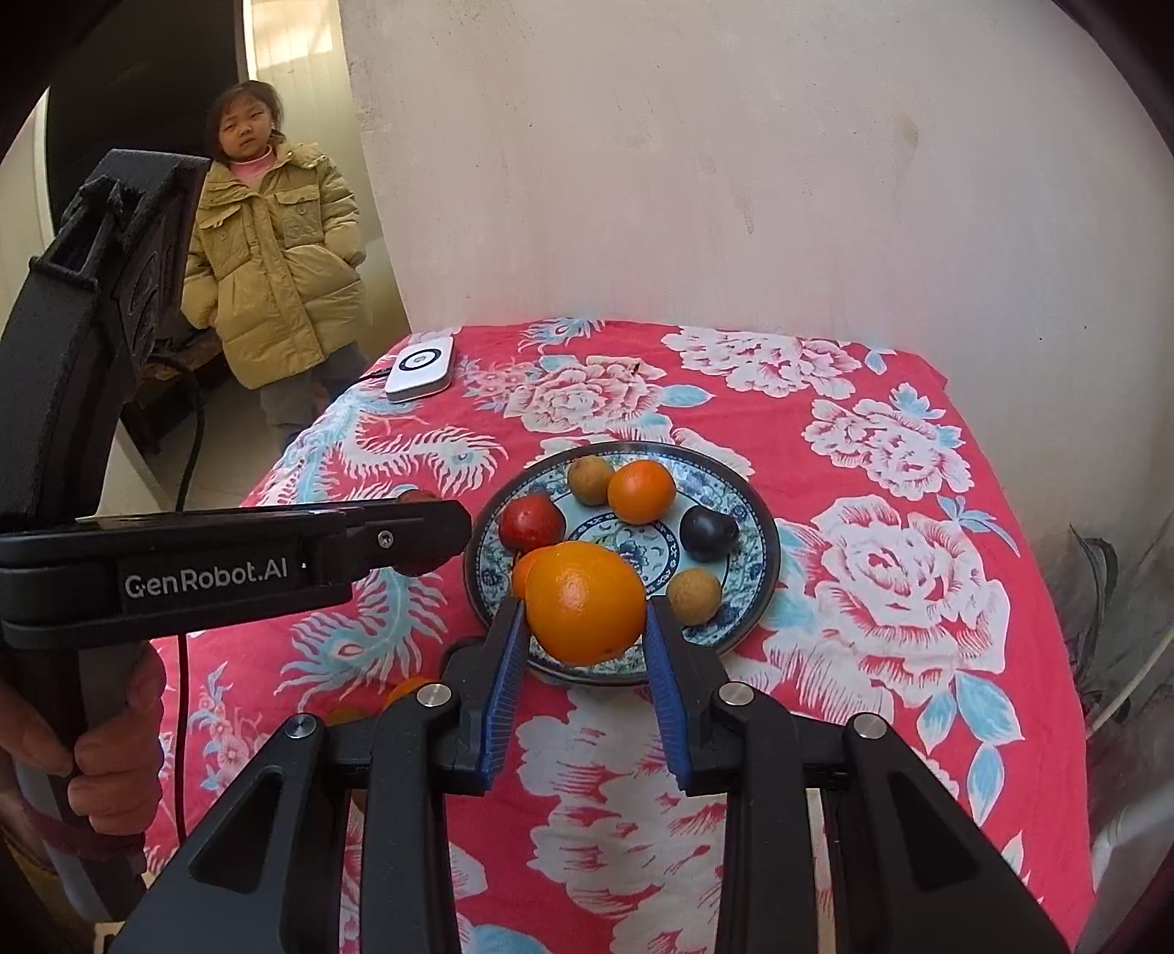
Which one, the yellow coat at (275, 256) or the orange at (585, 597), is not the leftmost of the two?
the orange
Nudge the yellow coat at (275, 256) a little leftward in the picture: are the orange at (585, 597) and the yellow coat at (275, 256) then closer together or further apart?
further apart
